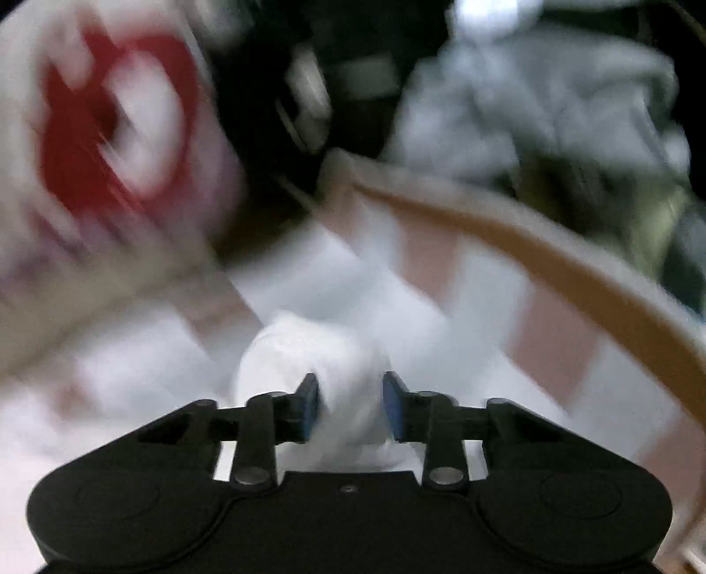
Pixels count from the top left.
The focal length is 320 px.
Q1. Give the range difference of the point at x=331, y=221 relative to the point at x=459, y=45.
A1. That's about 20.1 cm.

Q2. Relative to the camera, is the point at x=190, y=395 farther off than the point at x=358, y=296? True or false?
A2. false

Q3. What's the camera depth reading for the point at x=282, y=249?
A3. Around 39.5 cm.

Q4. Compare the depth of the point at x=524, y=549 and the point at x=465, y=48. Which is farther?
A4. The point at x=465, y=48, I'd say.

